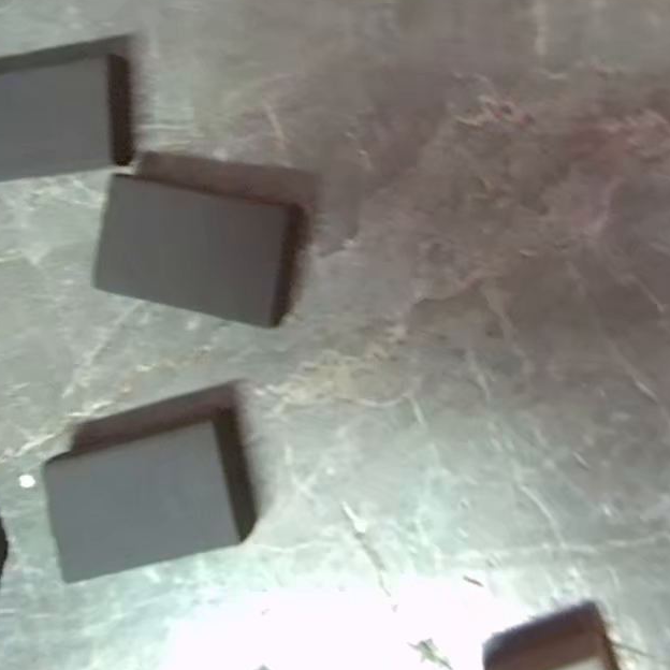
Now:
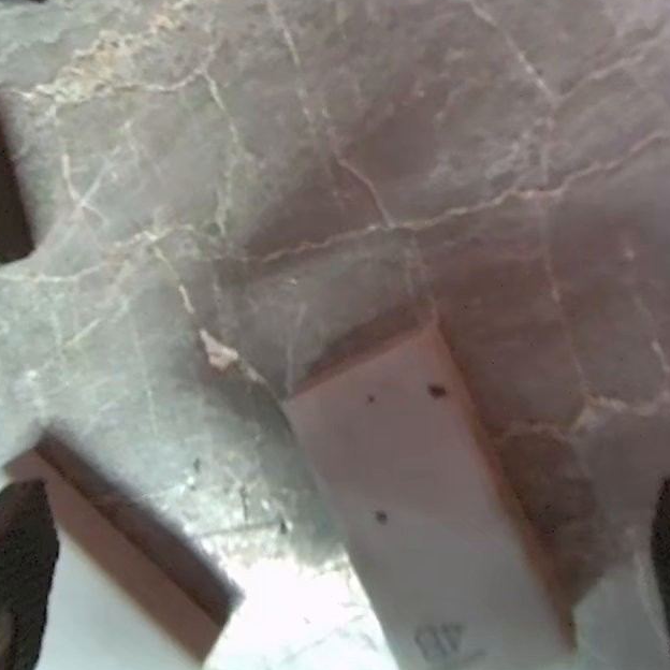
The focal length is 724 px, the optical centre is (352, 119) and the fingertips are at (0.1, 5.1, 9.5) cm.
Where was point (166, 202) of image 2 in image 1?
[373, 499]
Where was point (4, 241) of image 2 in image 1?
[242, 522]
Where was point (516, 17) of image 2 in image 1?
out of view
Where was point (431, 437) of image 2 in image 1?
out of view
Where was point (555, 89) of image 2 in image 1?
out of view
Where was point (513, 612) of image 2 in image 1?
out of view
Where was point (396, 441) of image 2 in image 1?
out of view
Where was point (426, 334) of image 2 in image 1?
[598, 658]
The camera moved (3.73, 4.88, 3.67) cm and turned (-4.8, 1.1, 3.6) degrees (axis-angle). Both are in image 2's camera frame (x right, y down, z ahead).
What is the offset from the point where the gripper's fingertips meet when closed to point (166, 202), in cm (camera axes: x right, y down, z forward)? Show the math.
In image 1: (373, 499)
Lens distortion: small, but non-square pixels can throw off triangulation
Depth ≈ 12.3 cm
Right of the camera = (x − centre x) × depth ÷ focal length = (166 − 352) × 12.3 ÷ 724 = -3.2 cm
Down from the camera = (y − centre y) × depth ÷ focal length = (202 − 119) × 12.3 ÷ 724 = 1.4 cm
Offset = (right, down, depth) − fingertips = (-3.2, 1.4, 12.3) − (0.1, 5.1, 9.5) = (-3.3, -3.7, 2.8) cm
Between the fingers? no
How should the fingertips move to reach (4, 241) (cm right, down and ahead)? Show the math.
In image 1: (242, 522)
Lens distortion: small
Corrected for the turn = (242, 522) rotated by (4.8, -1.1, -3.6) degrees = (255, 453)
Shift in x = 255 − 4 = 251 px
Pixels from centre = 255 − 352 = -97 px
Depth = (focal length × move right − pixels from centre × move ahead) ÷ shift = (724 × 3.73 − (-97) × 3.67) ÷ 251 = (2700.52 − (-355.99)) ÷ 251 = 3056.51 ÷ 251 = 12.2 cm
Right of the camera ≈ -5.9 cm
Down from the camera ≈ 1.9 cm
Offset = (right, down, depth) − fingertips = (-5.9, 1.9, 12.2) − (0.1, 5.1, 9.5) = (-6.0, -3.2, 2.7) cm
Between the fingers? no
